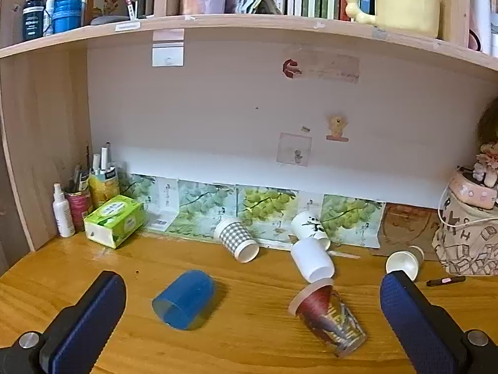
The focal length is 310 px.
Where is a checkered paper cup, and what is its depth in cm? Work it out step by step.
Location: (237, 239)
Endpoints: (219, 222), (255, 257)
Size in the image = √((255 - 219)² + (257 - 222)²) = 50 px
Physical size ≈ 10.5 cm
Distance = focal length · physical size / size in the image = 310 · 10.5 / 50 = 65.1 cm
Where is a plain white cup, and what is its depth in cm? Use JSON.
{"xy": [312, 259], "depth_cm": 55.9}
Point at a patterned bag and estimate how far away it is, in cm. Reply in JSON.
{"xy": [480, 244], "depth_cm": 52.1}
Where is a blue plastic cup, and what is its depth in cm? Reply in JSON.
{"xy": [183, 300], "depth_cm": 43.8}
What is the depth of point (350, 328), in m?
0.39
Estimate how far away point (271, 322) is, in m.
0.47
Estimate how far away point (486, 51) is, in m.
0.31
